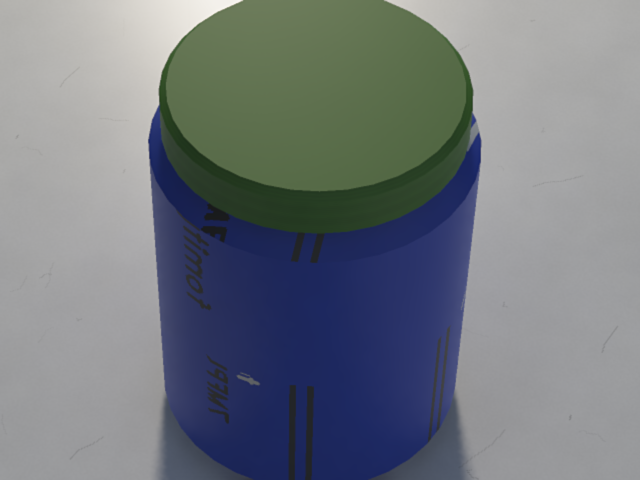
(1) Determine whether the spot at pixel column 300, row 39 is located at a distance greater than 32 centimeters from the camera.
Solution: Yes.
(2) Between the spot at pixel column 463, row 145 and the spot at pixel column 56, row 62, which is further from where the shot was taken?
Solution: The spot at pixel column 56, row 62.
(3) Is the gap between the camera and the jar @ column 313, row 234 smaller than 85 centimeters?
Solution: Yes.
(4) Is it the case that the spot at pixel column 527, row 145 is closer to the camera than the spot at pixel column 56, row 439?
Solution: No.
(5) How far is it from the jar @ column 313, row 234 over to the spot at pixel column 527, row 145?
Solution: 19.6 centimeters.
